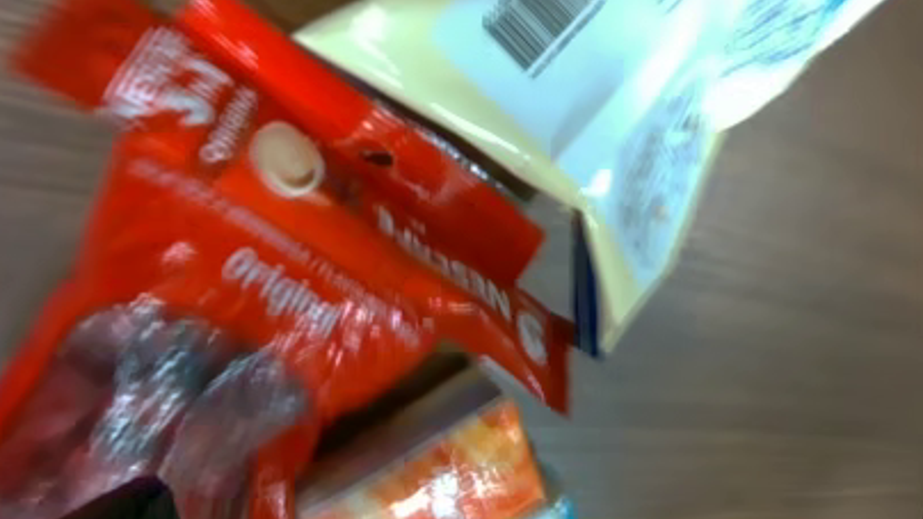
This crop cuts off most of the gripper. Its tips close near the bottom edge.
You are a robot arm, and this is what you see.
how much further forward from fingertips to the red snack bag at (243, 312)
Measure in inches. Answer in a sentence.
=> Depth-wise, along the approach, the red snack bag at (243, 312) lies in front of the fingers by 2.9 in.
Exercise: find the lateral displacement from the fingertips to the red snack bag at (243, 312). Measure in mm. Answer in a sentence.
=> To line the gripper up with the red snack bag at (243, 312), it needs to move 69 mm left.
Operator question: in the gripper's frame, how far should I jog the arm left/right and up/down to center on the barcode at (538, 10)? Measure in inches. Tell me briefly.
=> Move the gripper 0.1 in left and 1.8 in up.
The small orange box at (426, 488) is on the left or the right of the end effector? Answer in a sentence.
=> The small orange box at (426, 488) is positioned to the gripper's left.
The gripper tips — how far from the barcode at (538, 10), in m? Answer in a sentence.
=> Measured from the fingertips, the barcode at (538, 10) is 0.121 m away.
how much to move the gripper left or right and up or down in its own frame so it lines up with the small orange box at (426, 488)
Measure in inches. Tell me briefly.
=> Go 1.5 in left and 3.6 in down.
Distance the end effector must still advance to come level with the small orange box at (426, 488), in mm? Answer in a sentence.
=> For the fingertips to be even with the small orange box at (426, 488), the arm must advance 100 mm.
